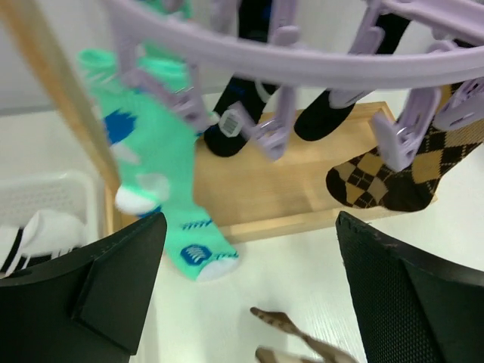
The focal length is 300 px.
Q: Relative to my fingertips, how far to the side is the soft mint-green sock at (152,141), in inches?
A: left: 4 in
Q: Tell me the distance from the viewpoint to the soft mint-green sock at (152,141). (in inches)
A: roughly 11 in
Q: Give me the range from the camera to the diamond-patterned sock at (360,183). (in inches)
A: roughly 15 in
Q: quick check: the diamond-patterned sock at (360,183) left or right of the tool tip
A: right
